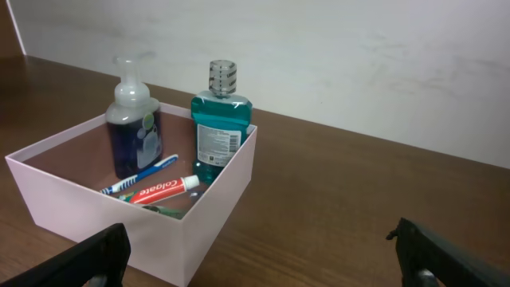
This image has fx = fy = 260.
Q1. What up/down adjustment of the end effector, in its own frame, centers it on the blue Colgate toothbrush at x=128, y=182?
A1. 12.6 cm down

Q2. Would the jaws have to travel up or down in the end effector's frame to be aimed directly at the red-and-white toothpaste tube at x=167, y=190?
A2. Down

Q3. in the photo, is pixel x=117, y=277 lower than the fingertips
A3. Yes

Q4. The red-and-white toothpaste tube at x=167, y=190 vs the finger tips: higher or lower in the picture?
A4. Higher

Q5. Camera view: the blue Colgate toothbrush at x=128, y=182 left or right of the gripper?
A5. Left

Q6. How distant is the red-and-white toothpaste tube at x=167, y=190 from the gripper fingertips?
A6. Approx. 27.1 cm

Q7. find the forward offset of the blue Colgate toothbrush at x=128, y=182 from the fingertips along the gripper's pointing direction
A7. Approx. 22.8 cm

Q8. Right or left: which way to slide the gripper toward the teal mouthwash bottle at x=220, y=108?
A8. Left

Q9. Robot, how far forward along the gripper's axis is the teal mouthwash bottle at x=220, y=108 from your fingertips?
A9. Approx. 23.2 cm

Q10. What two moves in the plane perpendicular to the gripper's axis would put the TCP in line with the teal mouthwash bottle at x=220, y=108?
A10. 4.1 cm left / 2.2 cm down

